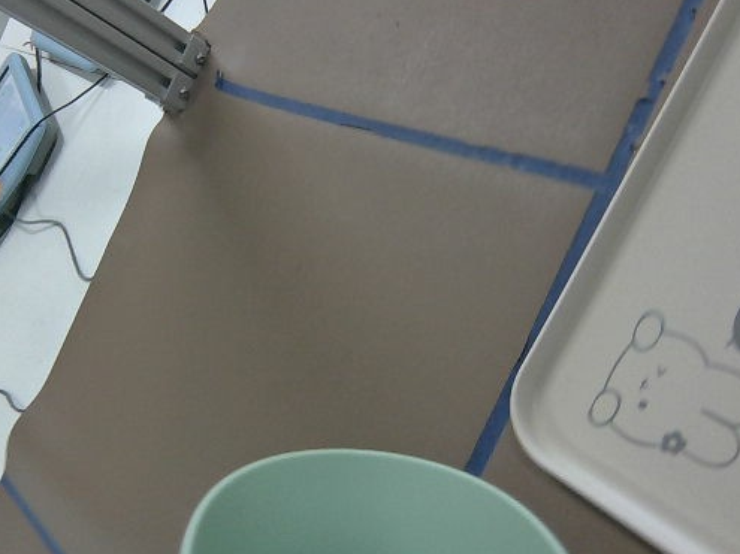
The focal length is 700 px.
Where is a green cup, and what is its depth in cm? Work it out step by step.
Location: (370, 508)
Endpoints: (184, 539), (555, 539)
Size in the image = 555 - 184 = 371 px
Real size ≈ 8.8 cm
Depth = focal length · real size / size in the image = 700 · 8.8 / 371 = 16.6 cm
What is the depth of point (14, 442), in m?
0.559
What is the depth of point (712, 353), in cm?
30.9
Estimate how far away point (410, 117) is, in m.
0.474
